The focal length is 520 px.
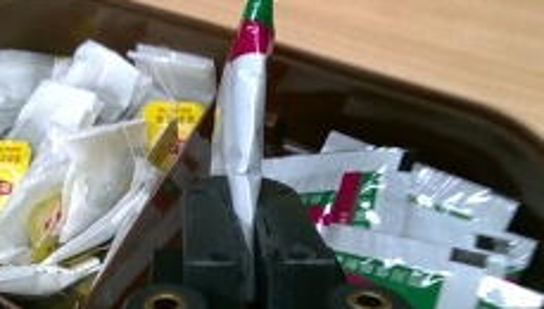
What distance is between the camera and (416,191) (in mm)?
193

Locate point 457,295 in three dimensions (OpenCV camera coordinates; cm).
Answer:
(5.2, 4.1, 15.5)

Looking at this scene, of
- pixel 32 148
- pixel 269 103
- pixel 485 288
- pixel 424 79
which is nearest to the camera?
pixel 485 288

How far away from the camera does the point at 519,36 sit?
0.28 m

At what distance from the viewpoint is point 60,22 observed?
0.23 metres

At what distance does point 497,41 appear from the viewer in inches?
10.83

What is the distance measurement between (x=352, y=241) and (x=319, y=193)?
0.02m

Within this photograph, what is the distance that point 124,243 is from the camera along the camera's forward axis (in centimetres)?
17.0

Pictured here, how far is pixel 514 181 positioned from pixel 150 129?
0.13 meters

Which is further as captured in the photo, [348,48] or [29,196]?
[348,48]

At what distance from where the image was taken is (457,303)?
6.06 inches

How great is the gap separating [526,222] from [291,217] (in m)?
0.12

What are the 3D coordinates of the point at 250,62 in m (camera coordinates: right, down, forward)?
(-0.005, -0.019, 0.112)

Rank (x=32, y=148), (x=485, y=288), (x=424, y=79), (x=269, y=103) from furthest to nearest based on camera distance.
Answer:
(x=424, y=79), (x=269, y=103), (x=32, y=148), (x=485, y=288)

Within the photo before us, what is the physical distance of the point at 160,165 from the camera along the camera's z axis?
20.1 cm

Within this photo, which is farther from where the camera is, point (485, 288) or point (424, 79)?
point (424, 79)

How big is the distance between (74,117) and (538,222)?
16.7 cm

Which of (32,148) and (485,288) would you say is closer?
(485,288)

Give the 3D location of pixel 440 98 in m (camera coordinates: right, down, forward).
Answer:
(0.054, -0.018, 0.182)

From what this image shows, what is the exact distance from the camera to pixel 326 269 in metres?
0.08

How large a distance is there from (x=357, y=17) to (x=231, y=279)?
0.23 meters

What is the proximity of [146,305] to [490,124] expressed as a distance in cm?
14.5

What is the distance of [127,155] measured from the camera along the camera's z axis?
195 millimetres
